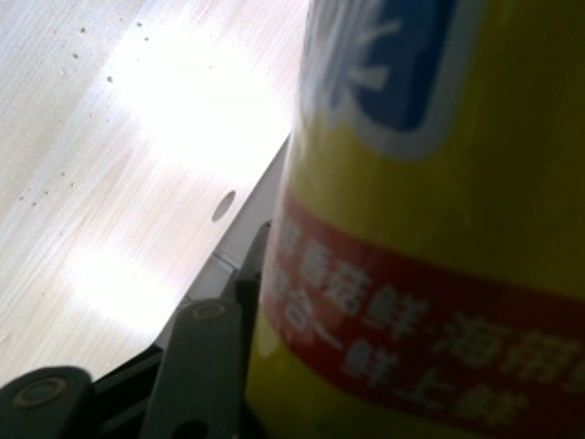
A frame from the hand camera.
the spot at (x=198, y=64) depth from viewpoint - 29.0 cm
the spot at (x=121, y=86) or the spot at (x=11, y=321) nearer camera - the spot at (x=121, y=86)
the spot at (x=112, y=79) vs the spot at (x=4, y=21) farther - the spot at (x=112, y=79)
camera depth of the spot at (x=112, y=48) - 21.2 cm
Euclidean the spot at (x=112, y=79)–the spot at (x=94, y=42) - 2.7 cm
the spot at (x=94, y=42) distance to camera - 20.1 cm
